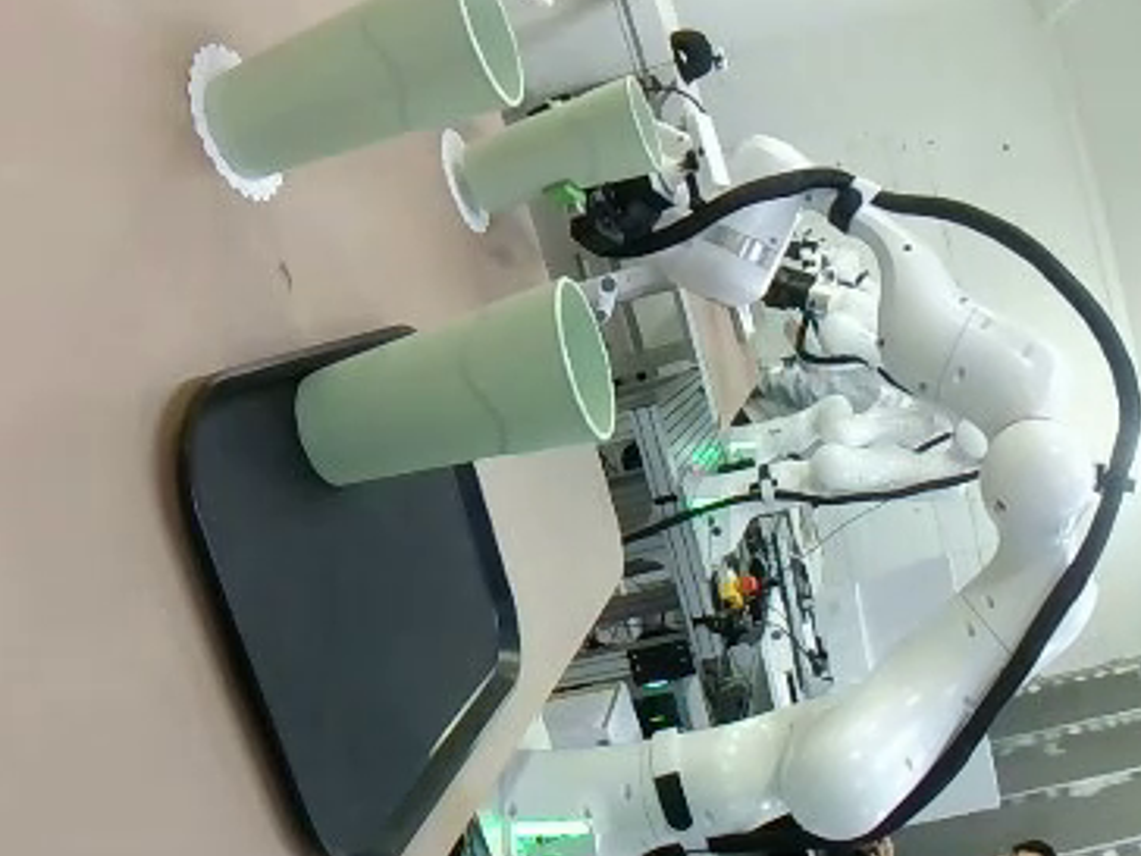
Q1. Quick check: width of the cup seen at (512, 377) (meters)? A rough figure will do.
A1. Width-wise, the cup seen at (512, 377) comes in at 0.07 m.

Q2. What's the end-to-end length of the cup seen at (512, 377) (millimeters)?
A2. The true length of the cup seen at (512, 377), not its pixel size, is 171 mm.

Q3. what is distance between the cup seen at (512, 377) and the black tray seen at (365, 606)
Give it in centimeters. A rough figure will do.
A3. The vector from the cup seen at (512, 377) to the black tray seen at (365, 606) has a length of 17 cm.

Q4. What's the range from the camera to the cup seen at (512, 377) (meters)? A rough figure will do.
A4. Looking through the camera, the cup seen at (512, 377) is about 0.55 m away.

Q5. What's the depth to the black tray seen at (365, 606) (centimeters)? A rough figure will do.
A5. The black tray seen at (365, 606) is at a depth of 63 cm.

